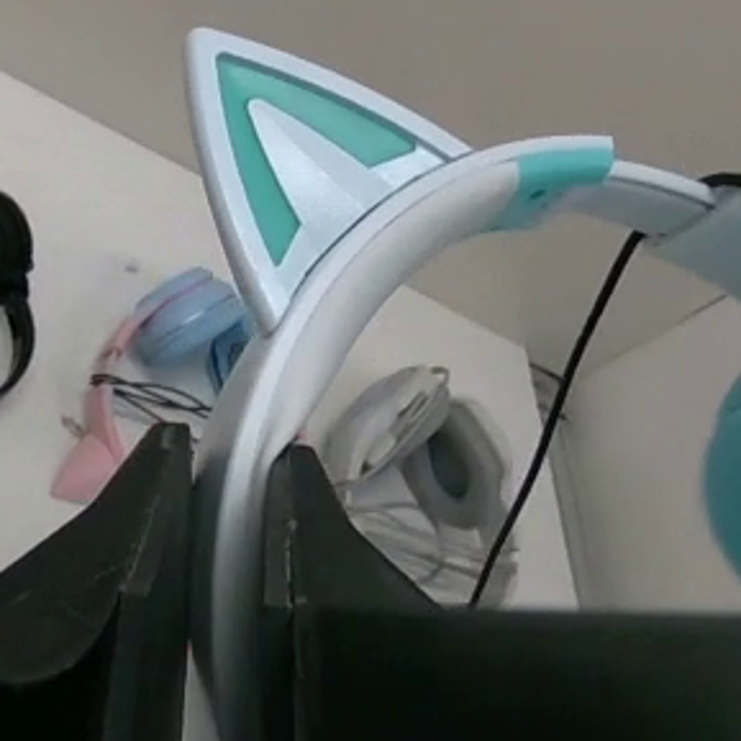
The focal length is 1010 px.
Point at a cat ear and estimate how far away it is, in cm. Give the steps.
Location: (301, 144)
Edges: (187, 40), (351, 224)
Span in the image = √((351 - 187)² + (224 - 40)²) = 246 px
Actual span ≈ 4.1 cm
Depth = focal length · actual span / span in the image = 1010 · 4.1 / 246 = 16.8 cm
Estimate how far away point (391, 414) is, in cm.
80.2
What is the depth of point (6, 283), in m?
0.68
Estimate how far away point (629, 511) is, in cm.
109.4
